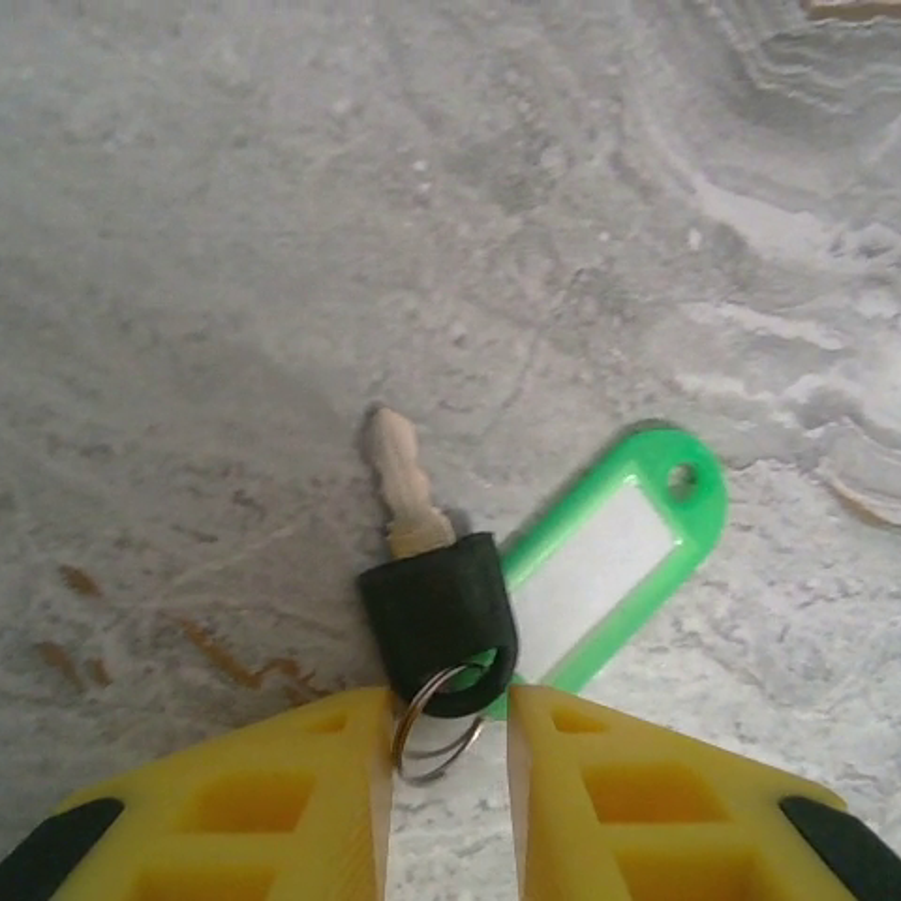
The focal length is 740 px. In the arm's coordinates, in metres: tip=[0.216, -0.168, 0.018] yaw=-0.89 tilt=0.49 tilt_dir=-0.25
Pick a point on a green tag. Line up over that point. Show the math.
Green tag: at (607, 556)
Going straight down, the gripper lands at: (441, 721)
Offset right in the image ≈ 0.027 m
Offset up in the image ≈ 0.018 m
Image right, in the arm's axes = (cos(yaw), sin(yaw)) = (cos(-0.89), sin(-0.89)) = (0.629, -0.777)
Image up, in the arm's axes = (-sin(yaw), cos(yaw)) = (0.777, 0.629)
Move = offset right * image right + offset up * image up = 0.027 * (0.629, -0.777) + 0.018 * (0.777, 0.629) = (0.031, -0.010) m
New position = tip + move = (0.216, -0.168) + (0.031, -0.010) = (0.247, -0.178) m
Distance to move = sqrt(0.031^2 + (-0.010)^2) = 0.033 m
Lined up before the move (within 0.02 m)? 0.033 >= 0.02, so no
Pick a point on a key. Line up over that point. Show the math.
Key: at (432, 582)
Going straight down, the gripper lands at: (441, 721)
Offset right in the image ≈ -0.001 m
Offset up in the image ≈ 0.019 m
Image right, in the arm's axes = (cos(yaw), sin(yaw)) = (cos(-0.89), sin(-0.89)) = (0.629, -0.777)
Image up, in the arm's axes = (-sin(yaw), cos(yaw)) = (0.777, 0.629)
Move = offset right * image right + offset up * image up = -0.001 * (0.629, -0.777) + 0.019 * (0.777, 0.629) = (0.014, 0.013) m
New position = tip + move = (0.216, -0.168) + (0.014, 0.013) = (0.230, -0.155) m
Distance to move = sqrt(0.014^2 + 0.013^2) = 0.019 m
Lined up before the move (within 0.02 m)? 0.019 < 0.02, so yes
